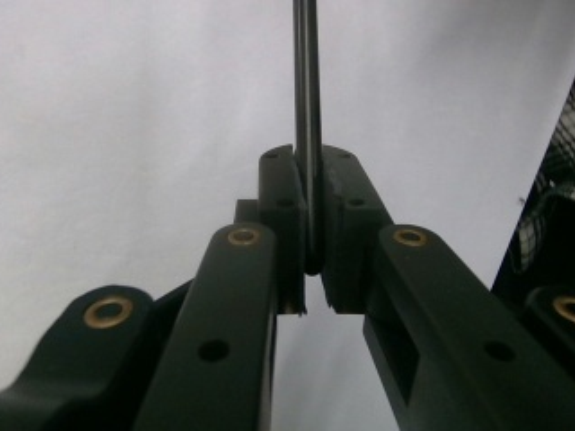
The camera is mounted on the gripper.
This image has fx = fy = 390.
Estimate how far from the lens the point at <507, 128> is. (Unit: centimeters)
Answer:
It's about 18.1cm away.
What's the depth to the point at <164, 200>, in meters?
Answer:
I'd estimate 0.154m.
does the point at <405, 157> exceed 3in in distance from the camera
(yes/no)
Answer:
yes
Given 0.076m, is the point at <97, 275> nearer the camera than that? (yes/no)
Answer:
no
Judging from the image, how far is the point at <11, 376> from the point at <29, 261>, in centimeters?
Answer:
Close to 4.0cm.
